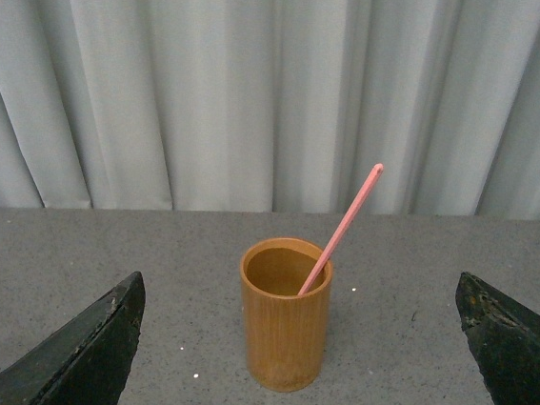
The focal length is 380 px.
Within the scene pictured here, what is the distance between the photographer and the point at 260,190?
0.633 m

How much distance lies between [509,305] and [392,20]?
543 millimetres

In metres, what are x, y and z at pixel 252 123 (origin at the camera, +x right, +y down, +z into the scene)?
(-0.026, -0.119, 0.567)

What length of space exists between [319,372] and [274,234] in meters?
0.240

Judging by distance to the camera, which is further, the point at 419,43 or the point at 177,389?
the point at 419,43

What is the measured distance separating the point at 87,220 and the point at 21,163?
0.140 m

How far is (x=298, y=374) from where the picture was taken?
0.363m

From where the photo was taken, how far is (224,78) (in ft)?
1.714

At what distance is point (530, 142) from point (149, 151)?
616 millimetres

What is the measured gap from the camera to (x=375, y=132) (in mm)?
626

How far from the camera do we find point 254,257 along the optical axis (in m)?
0.354

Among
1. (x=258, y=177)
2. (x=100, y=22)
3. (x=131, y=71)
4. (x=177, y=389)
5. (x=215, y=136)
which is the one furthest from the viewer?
(x=258, y=177)

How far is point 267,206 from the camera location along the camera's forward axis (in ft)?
2.150

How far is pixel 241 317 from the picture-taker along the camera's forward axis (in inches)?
17.74

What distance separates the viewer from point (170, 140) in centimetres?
60.8

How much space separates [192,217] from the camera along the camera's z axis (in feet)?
2.058

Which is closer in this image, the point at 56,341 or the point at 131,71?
the point at 56,341

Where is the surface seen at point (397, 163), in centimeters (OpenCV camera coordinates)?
(20.9, -6.4, 62.3)

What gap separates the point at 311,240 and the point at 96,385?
51.7 cm

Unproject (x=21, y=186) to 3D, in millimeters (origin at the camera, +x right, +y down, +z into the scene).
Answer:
(-418, -27, 623)

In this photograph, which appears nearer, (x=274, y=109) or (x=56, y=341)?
(x=56, y=341)

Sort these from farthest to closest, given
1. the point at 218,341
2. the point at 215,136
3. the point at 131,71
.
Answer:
1. the point at 215,136
2. the point at 131,71
3. the point at 218,341

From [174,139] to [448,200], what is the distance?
485 mm
